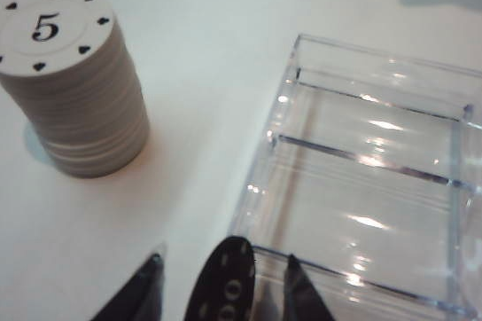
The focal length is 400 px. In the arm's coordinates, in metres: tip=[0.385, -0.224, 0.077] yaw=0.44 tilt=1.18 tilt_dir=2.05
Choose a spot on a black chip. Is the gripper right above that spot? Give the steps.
Black chip: at (225, 289)
Where the gripper would land: (225, 276)
Gap right in the image ≈ 0.001 m
Gap up in the image ≈ -0.004 m
Image right, in the arm's axes = (cos(yaw), sin(yaw)) = (cos(0.44), sin(0.44)) = (0.905, 0.426)
Image up, in the arm's axes = (-sin(yaw), cos(yaw)) = (-0.426, 0.905)
Move = gap right × image right + gap up × image up = 0.001 × (0.905, 0.426) + (-0.004) × (-0.426, 0.905) = (0.003, -0.003) m
Target = tip + move = (0.385, -0.224) + (0.003, -0.003) = (0.388, -0.227) m
Distance to move = √(0.003² + (-0.003)²) = 0.004 m
Lined up (within 0.02 m)? 0.004 < 0.02, so yes
